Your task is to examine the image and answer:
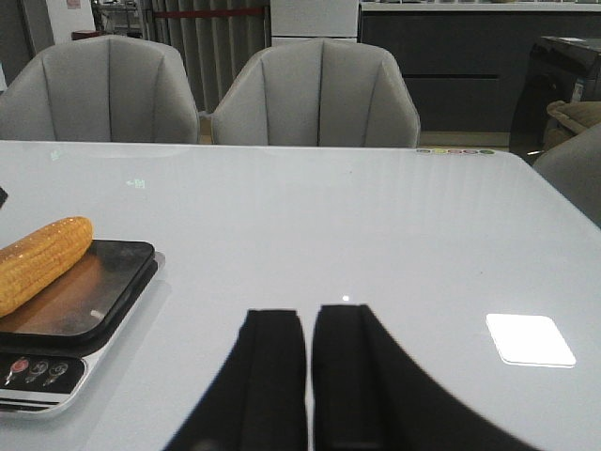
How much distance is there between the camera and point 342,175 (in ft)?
2.464

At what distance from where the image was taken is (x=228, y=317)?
16.64 inches

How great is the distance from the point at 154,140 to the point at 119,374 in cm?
90.1

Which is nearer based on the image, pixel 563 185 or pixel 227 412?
pixel 227 412

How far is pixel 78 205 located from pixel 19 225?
0.078 metres

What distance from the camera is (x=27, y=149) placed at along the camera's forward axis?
34.05 inches

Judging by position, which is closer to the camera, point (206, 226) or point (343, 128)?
point (206, 226)

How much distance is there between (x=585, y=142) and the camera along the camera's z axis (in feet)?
2.401

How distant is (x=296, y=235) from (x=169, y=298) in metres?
0.178

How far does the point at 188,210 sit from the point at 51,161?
34.5cm

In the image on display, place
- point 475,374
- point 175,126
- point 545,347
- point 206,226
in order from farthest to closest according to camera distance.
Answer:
point 175,126
point 206,226
point 545,347
point 475,374

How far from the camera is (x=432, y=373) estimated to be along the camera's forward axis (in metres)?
0.360

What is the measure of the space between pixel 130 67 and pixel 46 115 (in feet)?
0.777

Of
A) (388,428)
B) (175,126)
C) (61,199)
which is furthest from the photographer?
(175,126)

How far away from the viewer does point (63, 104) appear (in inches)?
45.99

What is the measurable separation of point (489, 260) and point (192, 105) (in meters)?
0.800

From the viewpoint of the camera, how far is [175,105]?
3.607ft

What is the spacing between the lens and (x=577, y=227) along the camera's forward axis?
589mm

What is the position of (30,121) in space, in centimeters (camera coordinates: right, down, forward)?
(-64.8, -22.5, 113.1)

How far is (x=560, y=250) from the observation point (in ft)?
1.761

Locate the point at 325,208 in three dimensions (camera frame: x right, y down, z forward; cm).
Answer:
(3.8, -0.9, 63.9)

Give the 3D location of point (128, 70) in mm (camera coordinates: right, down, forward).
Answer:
(-425, -360, 1168)

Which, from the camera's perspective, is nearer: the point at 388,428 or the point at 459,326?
the point at 388,428
